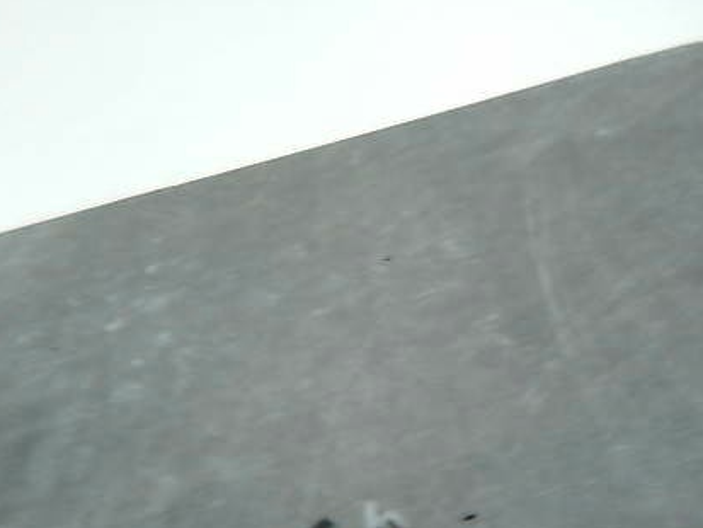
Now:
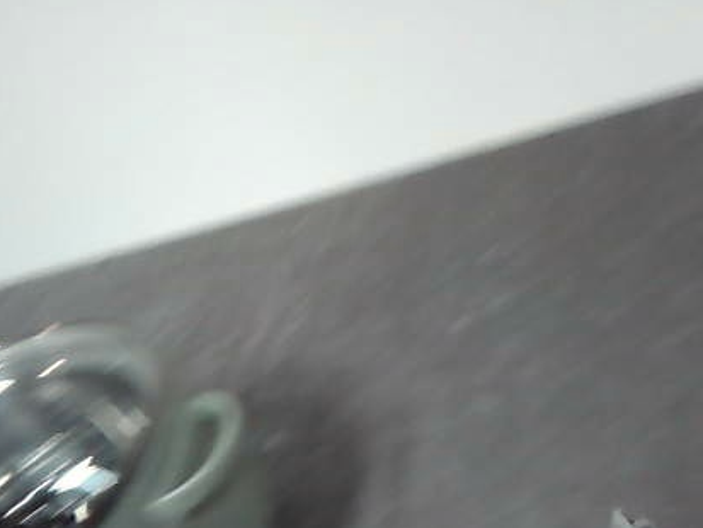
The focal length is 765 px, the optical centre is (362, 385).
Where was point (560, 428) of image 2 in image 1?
[205, 399]
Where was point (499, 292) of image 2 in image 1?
[158, 296]
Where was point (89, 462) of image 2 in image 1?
out of view
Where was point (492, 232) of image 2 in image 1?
[158, 252]
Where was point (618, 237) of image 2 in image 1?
[277, 245]
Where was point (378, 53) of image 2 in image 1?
[38, 83]
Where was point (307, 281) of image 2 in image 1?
out of view
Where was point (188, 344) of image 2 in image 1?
out of view
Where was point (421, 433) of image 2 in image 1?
[52, 425]
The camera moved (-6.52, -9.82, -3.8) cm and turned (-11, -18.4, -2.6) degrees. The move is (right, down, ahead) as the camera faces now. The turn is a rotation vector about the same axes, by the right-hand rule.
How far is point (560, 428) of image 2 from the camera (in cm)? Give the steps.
Match in image 1: (205, 399)
Lens distortion: small
Without the rotation = (205, 399) rotated by (11, 18.4, 2.6) degrees = (456, 249)
Disparity in y = 249 - 428 = -179 px
Pixels from centre = 249 - 385 = -136 px
Depth = (focal length * move down - pixels from centre * move ahead) / disparity = (765 * (-9.82) - (-136) * (-3.8)) / (-179) = (-7512.3 - 516.8) / (-179) = -8029.1 / (-179) = 44.9 cm
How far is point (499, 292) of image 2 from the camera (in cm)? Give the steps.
Match in image 1: (158, 296)
Lens distortion: small
Without the rotation = (158, 296) rotated by (11, 18.4, 2.6) degrees = (414, 142)
Disparity in y = 142 - 292 = -150 px
Pixels from centre = 142 - 385 = -243 px
Depth = (focal length * move down - pixels from centre * move ahead) / disparity = (765 * (-9.82) - (-243) * (-3.8)) / (-150) = (-7512.3 - 923.4) / (-150) = -8435.7 / (-150) = 56.2 cm
